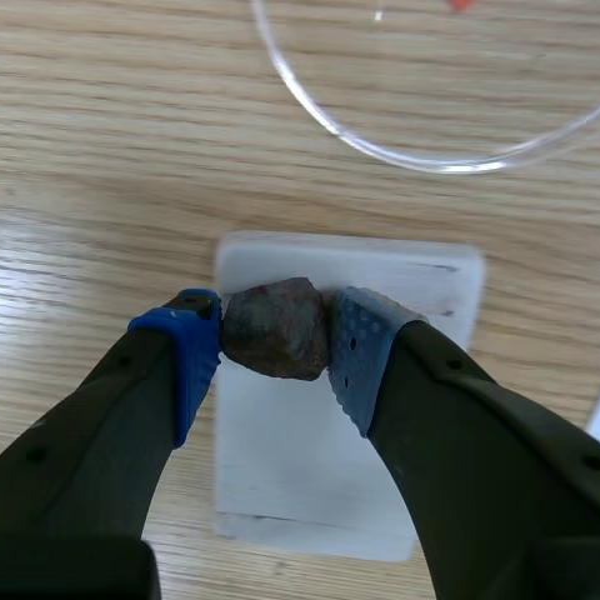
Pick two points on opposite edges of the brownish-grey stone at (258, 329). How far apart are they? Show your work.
Physical size ≈ 2.7 cm
Edges: (221, 329), (326, 329)
Apparent size = 326 - 221 = 105 px
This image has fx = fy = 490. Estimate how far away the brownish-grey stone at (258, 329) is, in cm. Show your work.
Depth = focal length × physical size / apparent size = 490 × 2.7 / 105 = 12.6 cm
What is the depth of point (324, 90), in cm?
10.4
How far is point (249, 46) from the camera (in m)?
0.102
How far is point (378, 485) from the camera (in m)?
0.134
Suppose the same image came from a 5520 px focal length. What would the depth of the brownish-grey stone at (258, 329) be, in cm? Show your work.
Depth = focal length × physical size / apparent size = 5520 × 2.7 / 105 = 141.9 cm
